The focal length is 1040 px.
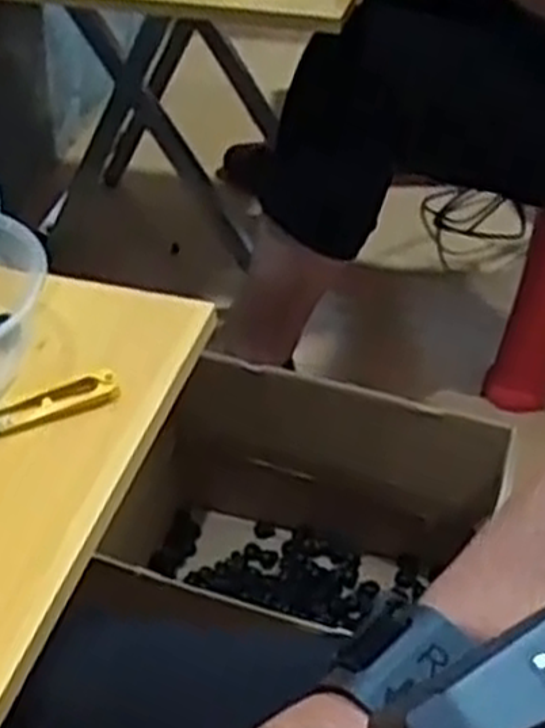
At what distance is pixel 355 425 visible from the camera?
37.64 inches

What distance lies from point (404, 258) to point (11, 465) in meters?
0.969

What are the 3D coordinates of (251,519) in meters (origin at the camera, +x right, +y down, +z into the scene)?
(-0.023, 0.170, 1.118)

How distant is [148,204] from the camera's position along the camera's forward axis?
157.7 cm

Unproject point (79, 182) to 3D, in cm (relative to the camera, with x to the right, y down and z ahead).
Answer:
(-29.5, -27.4, 162.4)

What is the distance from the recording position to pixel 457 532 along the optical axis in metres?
0.986

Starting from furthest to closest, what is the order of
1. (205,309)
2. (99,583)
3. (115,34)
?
(115,34), (99,583), (205,309)

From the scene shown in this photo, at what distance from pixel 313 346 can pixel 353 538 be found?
0.974 feet

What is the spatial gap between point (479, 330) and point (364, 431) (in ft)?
1.778

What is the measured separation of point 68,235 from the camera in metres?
1.659

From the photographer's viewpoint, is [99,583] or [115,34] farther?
[115,34]

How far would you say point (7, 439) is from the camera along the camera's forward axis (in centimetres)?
55.4

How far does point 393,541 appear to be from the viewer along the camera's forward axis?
105.4 cm

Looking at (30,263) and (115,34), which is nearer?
(30,263)

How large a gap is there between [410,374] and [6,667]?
0.927 metres

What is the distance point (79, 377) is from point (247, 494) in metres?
0.539

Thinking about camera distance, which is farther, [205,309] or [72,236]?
[72,236]

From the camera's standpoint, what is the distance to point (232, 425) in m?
1.033

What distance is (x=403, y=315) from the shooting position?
4.698 feet

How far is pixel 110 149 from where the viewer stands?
59.71 inches

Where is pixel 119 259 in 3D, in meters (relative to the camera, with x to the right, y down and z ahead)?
(-0.238, -0.160, 1.644)

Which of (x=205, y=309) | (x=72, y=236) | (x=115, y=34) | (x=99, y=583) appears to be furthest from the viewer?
(x=72, y=236)

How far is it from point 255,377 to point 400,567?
0.880 feet
